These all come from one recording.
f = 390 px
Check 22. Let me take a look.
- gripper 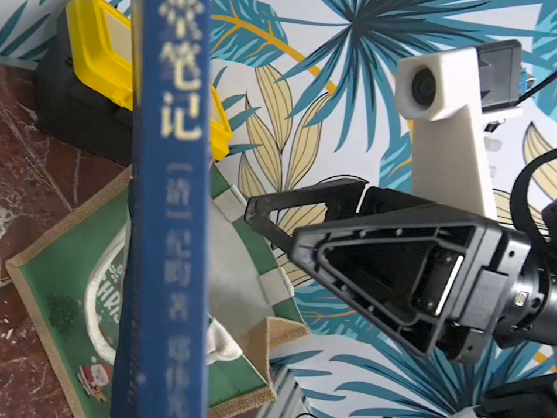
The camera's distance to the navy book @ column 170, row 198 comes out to 5.3 cm.
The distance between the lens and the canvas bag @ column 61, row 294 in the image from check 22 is 41.2 cm.
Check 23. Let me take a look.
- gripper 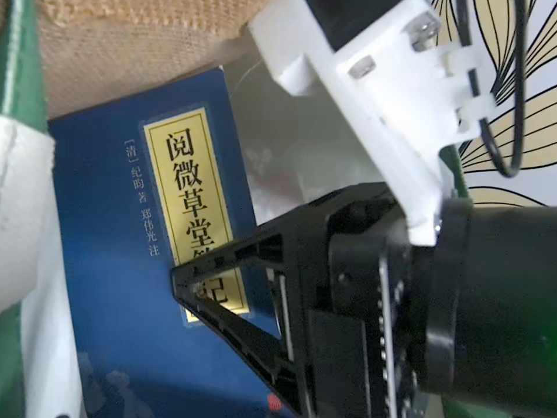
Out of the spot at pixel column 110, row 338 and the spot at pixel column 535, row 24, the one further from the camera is the spot at pixel column 535, row 24.
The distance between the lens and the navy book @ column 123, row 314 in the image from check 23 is 17.5 cm.
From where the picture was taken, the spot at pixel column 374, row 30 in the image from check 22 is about 77.6 cm away.
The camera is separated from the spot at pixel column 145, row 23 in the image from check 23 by 11.3 cm.
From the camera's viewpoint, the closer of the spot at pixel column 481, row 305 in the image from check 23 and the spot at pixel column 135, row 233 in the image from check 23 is the spot at pixel column 481, row 305 in the image from check 23.
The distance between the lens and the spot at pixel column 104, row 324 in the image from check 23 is 17.3 cm.
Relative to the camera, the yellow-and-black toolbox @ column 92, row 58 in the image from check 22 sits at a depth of 51.0 cm.
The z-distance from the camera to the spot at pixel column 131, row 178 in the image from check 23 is 17.6 cm.
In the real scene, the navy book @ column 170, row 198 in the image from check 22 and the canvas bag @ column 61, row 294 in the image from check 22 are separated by 44.2 cm, point to point.
